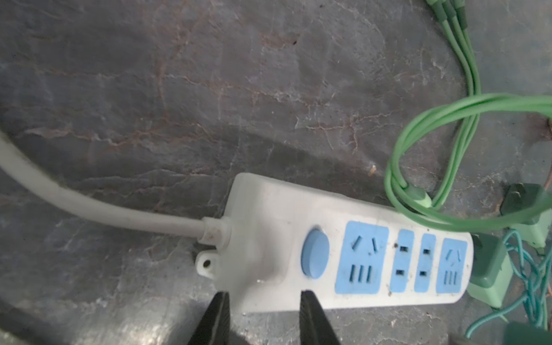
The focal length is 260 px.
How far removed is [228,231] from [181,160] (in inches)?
1.43

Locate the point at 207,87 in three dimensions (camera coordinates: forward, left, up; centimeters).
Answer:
(11.8, 3.2, 3.7)

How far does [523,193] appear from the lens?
11.16 inches

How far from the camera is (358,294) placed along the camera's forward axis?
14.0 cm

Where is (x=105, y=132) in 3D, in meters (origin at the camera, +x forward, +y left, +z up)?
(0.099, 0.067, 0.015)

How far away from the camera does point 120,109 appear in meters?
0.100

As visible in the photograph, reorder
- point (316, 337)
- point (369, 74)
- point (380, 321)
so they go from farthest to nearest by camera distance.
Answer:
point (380, 321) > point (369, 74) > point (316, 337)

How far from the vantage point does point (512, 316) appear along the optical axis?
0.325m

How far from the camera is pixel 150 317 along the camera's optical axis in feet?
0.373

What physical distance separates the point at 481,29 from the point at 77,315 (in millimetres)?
351

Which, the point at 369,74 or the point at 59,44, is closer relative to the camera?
the point at 59,44

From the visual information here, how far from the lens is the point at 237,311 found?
106 millimetres

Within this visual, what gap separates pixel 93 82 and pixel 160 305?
0.300 feet

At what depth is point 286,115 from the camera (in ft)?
0.465

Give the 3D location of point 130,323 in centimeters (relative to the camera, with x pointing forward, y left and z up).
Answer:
(11.0, 6.2, -5.9)

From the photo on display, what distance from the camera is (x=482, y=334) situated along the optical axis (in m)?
0.289

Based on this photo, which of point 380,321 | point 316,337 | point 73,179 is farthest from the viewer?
point 380,321

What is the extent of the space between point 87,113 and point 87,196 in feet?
0.098

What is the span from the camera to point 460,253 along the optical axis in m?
0.192

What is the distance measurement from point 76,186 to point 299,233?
0.091m

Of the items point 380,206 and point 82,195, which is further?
point 380,206

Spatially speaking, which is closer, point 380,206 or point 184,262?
point 184,262

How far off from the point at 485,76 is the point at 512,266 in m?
0.166
